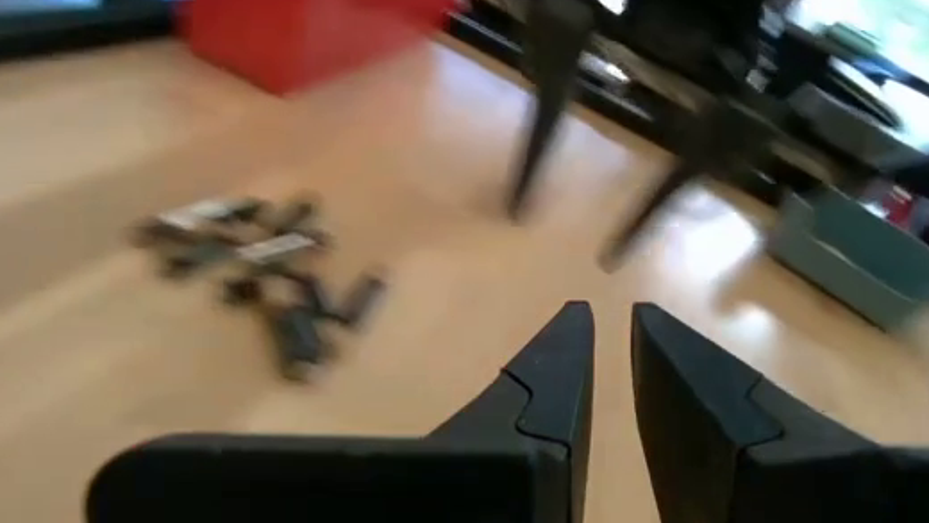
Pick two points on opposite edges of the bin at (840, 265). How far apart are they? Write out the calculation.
True size ~ 13.8 cm
Opposite edges: (783, 207), (928, 302)
Size in pixels = sqrt((928 - 783)**2 + (302 - 207)**2) = 173 px
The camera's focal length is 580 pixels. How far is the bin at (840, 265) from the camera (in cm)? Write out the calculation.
Depth = focal length * true size / size in pixels = 580 * 13.8 / 173 = 46.3 cm
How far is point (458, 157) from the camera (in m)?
0.439
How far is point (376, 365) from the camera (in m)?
0.258
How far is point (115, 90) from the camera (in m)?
0.336
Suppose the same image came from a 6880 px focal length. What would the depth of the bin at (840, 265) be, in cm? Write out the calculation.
Depth = focal length * true size / size in pixels = 6880 * 13.8 / 173 = 548.8 cm
